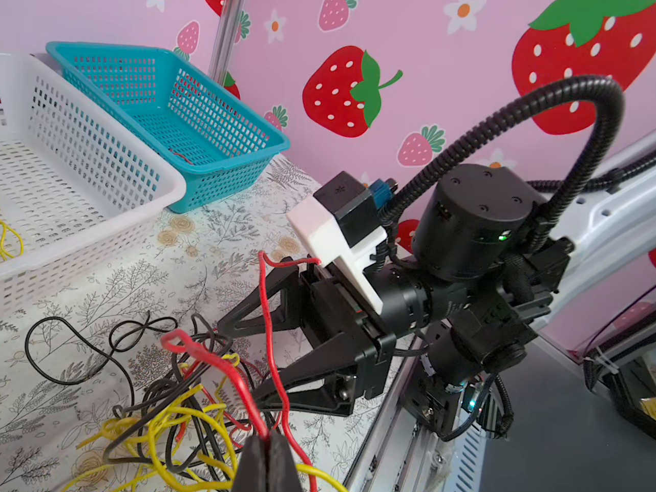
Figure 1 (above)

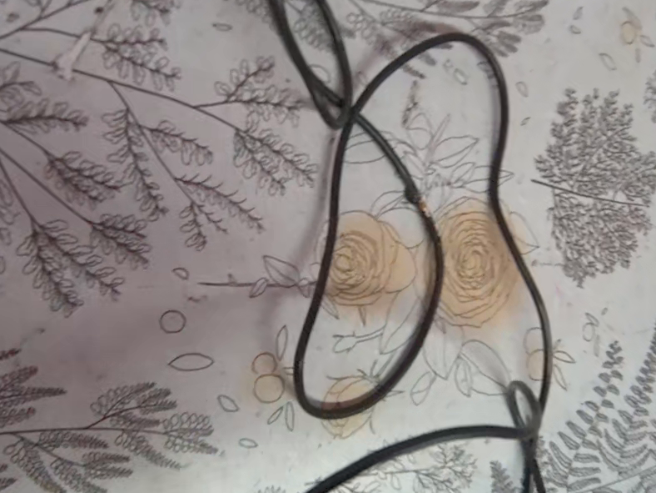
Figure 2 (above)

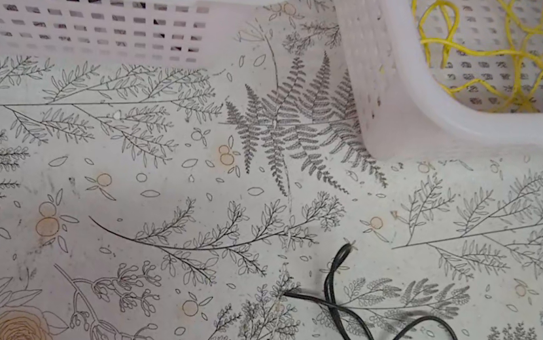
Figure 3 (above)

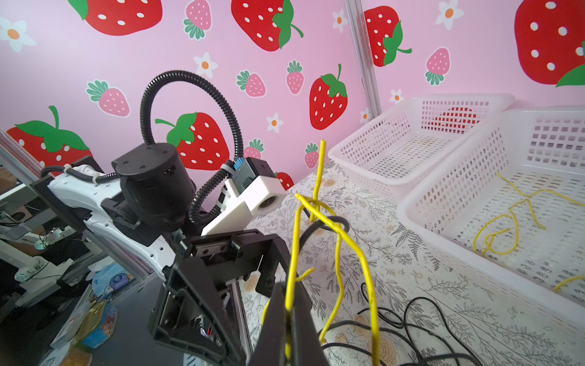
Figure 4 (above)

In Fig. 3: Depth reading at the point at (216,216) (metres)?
0.270

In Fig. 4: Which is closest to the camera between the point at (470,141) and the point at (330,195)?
point at (470,141)

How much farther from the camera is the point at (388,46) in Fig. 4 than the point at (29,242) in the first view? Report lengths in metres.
0.327

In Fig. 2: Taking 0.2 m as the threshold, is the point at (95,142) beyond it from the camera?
No

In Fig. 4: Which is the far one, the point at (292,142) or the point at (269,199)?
point at (292,142)

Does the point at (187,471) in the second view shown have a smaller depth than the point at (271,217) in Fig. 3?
Yes

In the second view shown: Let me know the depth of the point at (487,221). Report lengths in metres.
0.183

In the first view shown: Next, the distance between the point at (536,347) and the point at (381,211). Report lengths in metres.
0.645

